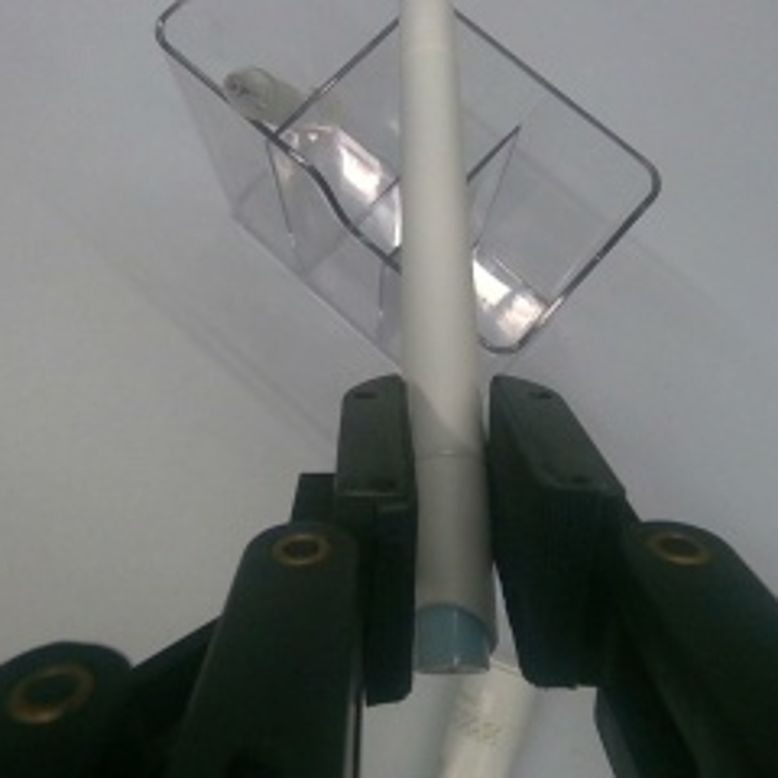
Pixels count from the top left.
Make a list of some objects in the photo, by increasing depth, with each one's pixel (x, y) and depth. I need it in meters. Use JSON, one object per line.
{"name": "white cylindrical object", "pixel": [439, 316], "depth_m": 0.117}
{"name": "white cylindrical object", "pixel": [491, 718], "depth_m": 0.222}

